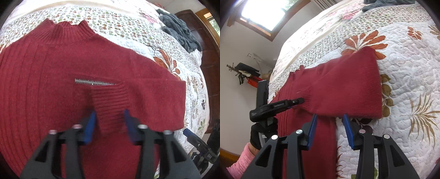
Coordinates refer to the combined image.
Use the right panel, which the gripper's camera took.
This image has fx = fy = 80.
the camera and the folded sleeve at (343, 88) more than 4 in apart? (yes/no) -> Yes.
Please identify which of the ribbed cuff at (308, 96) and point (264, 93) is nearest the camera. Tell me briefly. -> Of the ribbed cuff at (308, 96) and point (264, 93), the shallower in depth is point (264, 93).
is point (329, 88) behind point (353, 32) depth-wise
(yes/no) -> No.
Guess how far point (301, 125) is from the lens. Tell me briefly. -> The range from the camera to point (301, 125) is 10.0 in.
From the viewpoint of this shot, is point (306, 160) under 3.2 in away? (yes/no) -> No.
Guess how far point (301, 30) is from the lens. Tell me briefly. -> In this image, the depth of point (301, 30) is roughly 33.4 in.
